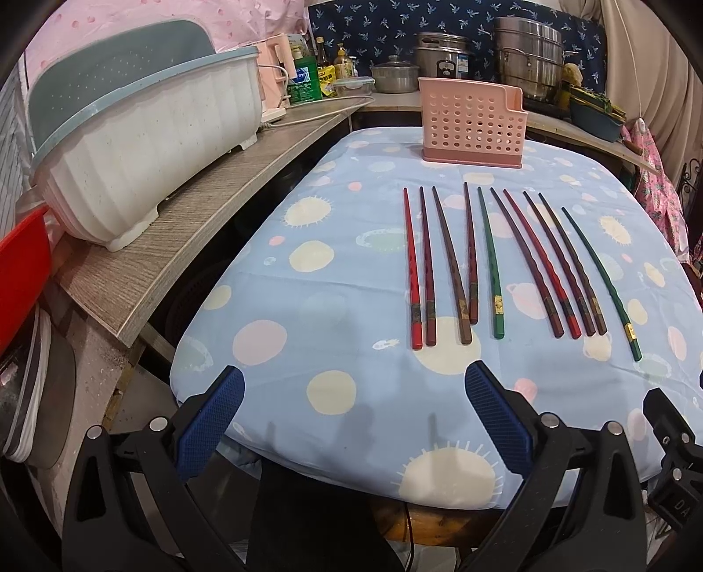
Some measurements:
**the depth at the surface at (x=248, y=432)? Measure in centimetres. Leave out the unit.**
16.5

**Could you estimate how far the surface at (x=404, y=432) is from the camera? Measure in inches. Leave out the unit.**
6.0

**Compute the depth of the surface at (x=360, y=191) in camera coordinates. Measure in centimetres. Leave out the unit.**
35.9

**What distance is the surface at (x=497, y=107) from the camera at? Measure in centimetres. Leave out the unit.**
31.1

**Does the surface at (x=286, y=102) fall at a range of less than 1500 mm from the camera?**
yep

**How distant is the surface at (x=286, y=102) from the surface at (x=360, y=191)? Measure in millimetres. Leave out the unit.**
553

